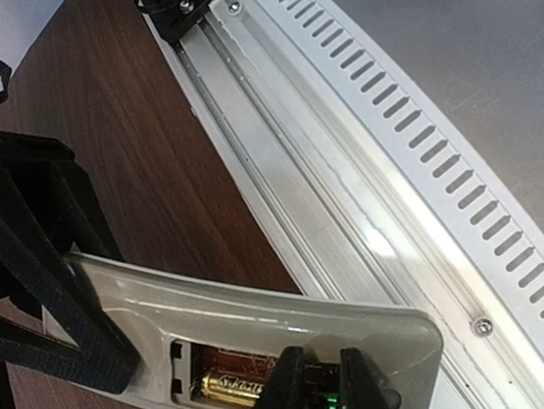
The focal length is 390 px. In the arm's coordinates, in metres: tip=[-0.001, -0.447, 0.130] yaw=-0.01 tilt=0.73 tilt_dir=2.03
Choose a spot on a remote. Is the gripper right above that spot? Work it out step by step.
Remote: pixel (285, 308)
Spot straight below the gripper: (321, 364)
Gap right in the image ≈ -0.009 m
Gap up in the image ≈ 0.016 m
Image right, in the arm's axes = (cos(yaw), sin(yaw)) = (cos(-0.01), sin(-0.01)) = (1.000, -0.010)
Image up, in the arm's axes = (-sin(yaw), cos(yaw)) = (0.010, 1.000)
Move = gap right * image right + gap up * image up = -0.009 * (1.000, -0.010) + 0.016 * (0.010, 1.000) = (-0.009, 0.016) m
Target = tip + move = (-0.001, -0.447) + (-0.009, 0.016) = (-0.010, -0.431) m
Distance to move = sqrt((-0.009)^2 + 0.016^2) = 0.018 m
Lined up (within 0.02 m)? 0.018 < 0.02, so yes
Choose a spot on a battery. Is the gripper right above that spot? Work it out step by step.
Battery: pixel (228, 384)
Spot straight below the gripper: (321, 364)
Gap right in the image ≈ -0.028 m
Gap up in the image ≈ -0.009 m
Image right, in the arm's axes = (cos(yaw), sin(yaw)) = (cos(-0.01), sin(-0.01)) = (1.000, -0.010)
Image up, in the arm's axes = (-sin(yaw), cos(yaw)) = (0.010, 1.000)
Move = gap right * image right + gap up * image up = -0.028 * (1.000, -0.010) + (-0.009) * (0.010, 1.000) = (-0.028, -0.009) m
Target = tip + move = (-0.001, -0.447) + (-0.028, -0.009) = (-0.029, -0.456) m
Distance to move = sqrt((-0.028)^2 + (-0.009)^2) = 0.029 m
Lined up (within 0.02 m)? 0.029 >= 0.02, so no
